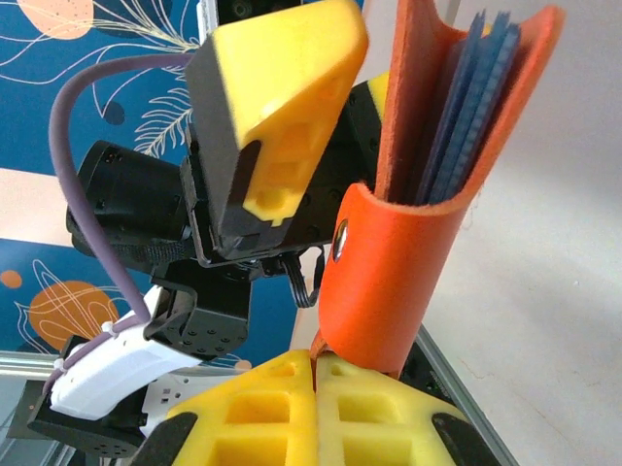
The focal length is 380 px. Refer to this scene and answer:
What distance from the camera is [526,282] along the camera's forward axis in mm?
347

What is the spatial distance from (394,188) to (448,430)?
42mm

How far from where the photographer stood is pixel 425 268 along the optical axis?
70 mm

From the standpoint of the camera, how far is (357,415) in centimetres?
7.3

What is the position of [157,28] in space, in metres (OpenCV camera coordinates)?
(-0.222, -0.300, 0.555)

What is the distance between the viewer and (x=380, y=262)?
0.227 ft

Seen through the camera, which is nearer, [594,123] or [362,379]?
[362,379]

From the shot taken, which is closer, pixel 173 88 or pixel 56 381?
pixel 56 381

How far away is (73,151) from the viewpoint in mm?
600

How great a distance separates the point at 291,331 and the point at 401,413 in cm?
70.1

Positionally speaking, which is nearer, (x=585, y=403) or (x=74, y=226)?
(x=74, y=226)

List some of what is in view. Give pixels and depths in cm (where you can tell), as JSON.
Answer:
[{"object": "blue-grey pockets", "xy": [466, 108]}, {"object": "card holder", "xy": [404, 262], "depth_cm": 6.8}]

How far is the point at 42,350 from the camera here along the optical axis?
0.724 m

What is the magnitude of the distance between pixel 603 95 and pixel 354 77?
1.021 ft

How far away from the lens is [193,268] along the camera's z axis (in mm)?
251

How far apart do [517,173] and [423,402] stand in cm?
37.5

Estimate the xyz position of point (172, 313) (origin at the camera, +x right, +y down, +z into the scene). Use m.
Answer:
(-0.095, 0.056, 0.266)

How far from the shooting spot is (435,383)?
45.2 cm
